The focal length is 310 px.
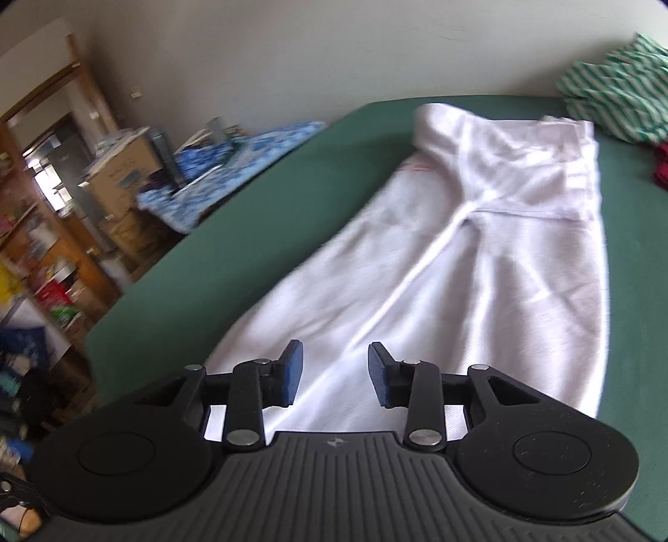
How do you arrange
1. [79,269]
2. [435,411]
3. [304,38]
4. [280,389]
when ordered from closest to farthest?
[435,411] < [280,389] < [304,38] < [79,269]

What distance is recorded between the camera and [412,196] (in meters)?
0.279

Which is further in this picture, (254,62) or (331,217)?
(254,62)

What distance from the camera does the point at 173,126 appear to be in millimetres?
1310

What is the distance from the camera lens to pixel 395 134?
464 mm

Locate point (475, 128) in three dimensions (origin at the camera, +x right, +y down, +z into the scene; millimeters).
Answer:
(162, -164, 295)

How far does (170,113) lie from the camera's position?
124.7 centimetres

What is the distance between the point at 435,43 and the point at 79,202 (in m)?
2.952

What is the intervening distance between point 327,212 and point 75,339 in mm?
2044

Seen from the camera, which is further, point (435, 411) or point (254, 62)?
point (254, 62)

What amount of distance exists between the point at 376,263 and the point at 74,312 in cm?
221.3

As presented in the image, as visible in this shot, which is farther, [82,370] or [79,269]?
[79,269]

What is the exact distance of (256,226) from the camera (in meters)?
0.385

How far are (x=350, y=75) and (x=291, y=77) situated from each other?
20.6 centimetres

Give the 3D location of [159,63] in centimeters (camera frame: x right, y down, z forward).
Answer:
(-79.1, -96.0, 100.3)

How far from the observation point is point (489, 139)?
0.277 metres

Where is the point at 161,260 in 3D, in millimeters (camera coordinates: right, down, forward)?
(-265, -20, 427)

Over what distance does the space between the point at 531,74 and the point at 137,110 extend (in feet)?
6.553

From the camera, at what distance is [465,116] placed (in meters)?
0.311

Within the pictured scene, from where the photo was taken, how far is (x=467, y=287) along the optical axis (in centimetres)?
18.8

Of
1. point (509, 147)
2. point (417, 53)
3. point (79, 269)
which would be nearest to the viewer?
point (509, 147)

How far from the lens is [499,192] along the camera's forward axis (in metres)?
0.225

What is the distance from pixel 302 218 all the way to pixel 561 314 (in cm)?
28.8
